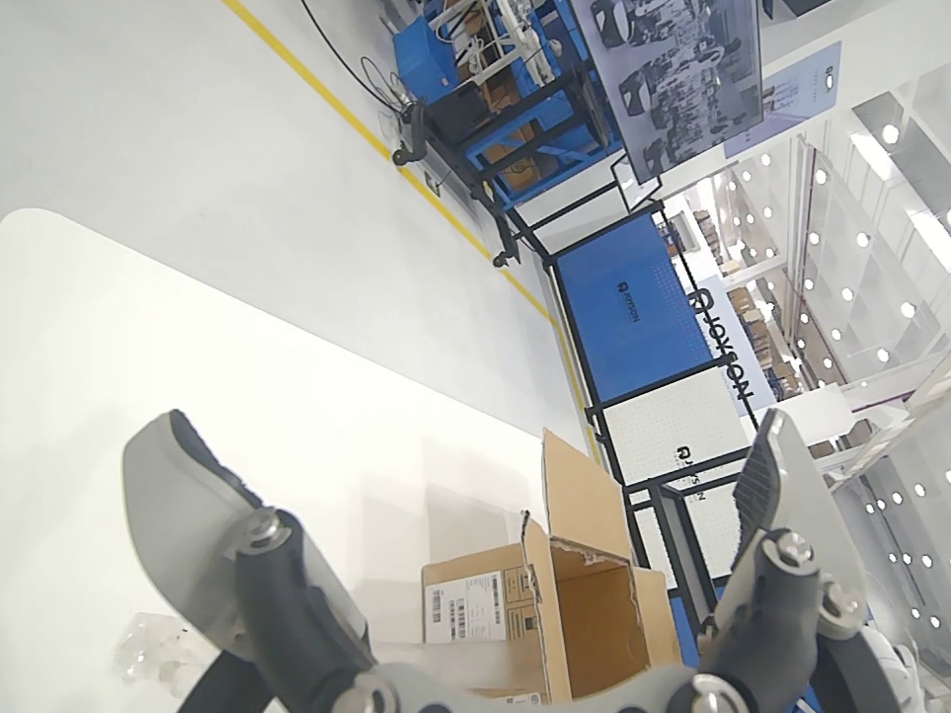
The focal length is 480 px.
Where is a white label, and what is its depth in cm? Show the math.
Pixel: (465, 609)
Edges: (462, 579), (465, 640)
Span in the image = sqrt((465 - 462)^2 + (640 - 579)^2) = 61 px
Actual span ≈ 5.8 cm
Distance from the camera = focal length * actual span / span in the image = 480 * 5.8 / 61 = 45.6 cm
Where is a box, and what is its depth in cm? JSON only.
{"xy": [579, 620], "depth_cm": 71.4}
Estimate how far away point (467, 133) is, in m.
2.635
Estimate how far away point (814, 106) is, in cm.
344.4
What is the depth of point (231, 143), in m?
1.407
